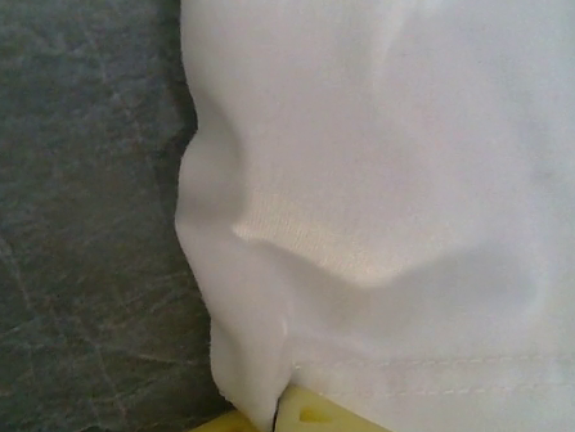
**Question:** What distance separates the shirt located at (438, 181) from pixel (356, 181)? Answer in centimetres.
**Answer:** ~1.8 cm.

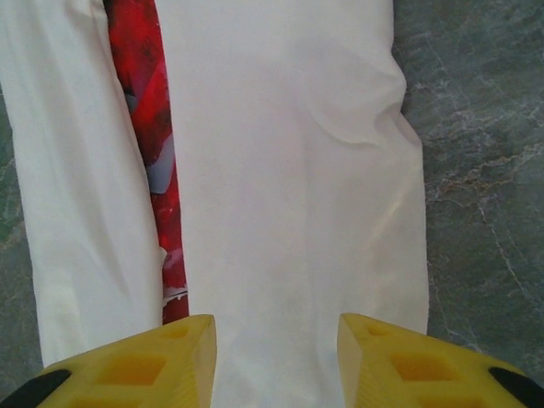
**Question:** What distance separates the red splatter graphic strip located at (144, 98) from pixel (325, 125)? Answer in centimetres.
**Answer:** ~9.0 cm.

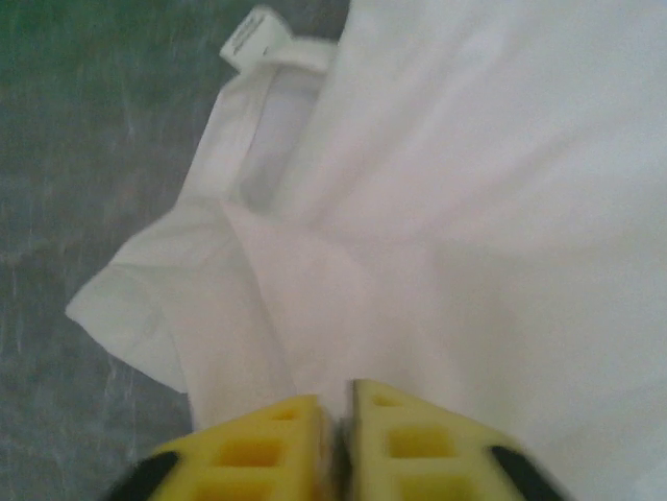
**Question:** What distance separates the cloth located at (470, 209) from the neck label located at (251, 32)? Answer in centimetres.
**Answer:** ~11.1 cm.

